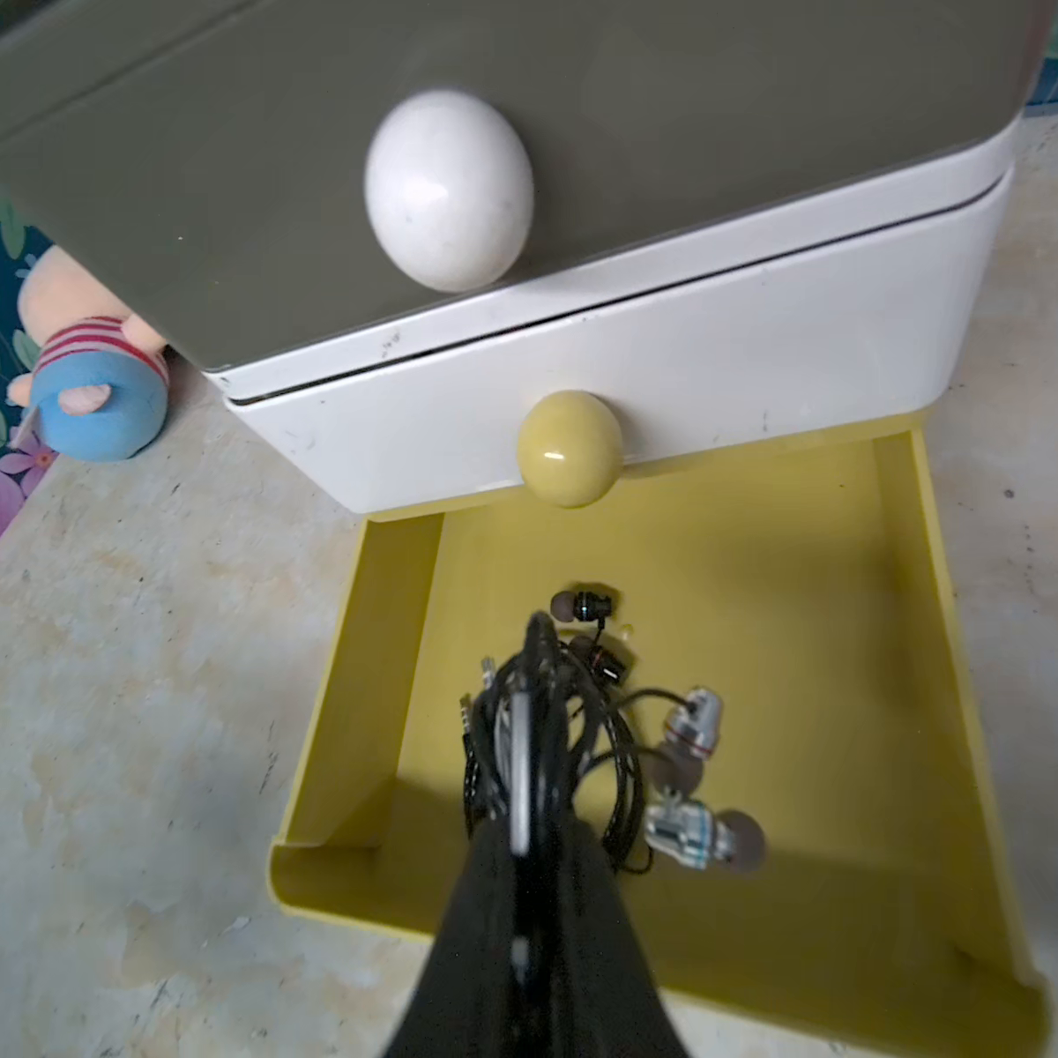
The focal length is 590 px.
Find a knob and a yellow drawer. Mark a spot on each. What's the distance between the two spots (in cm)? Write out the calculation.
Knob: pixel (446, 160), depth ≈ 9.4 cm
Yellow drawer: pixel (769, 556), depth ≈ 22.9 cm
Offset across the image ≈ 12.8 cm
Depth offset = 22.9 - 9.4 = 13.5 cm
Straight-line distance = √(offset across the image² + depth offset²) = √(12.8² + 13.5²) = 18.6 cm
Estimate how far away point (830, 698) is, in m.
0.202
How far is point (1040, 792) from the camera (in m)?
0.174
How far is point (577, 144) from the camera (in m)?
0.106
